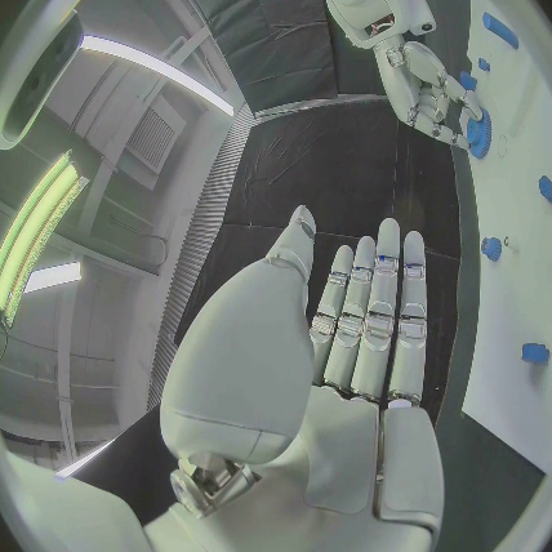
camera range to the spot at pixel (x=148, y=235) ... 1.5 m
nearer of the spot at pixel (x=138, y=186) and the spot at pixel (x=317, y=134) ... The spot at pixel (x=317, y=134)
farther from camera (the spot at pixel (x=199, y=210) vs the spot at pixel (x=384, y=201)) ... The spot at pixel (x=199, y=210)
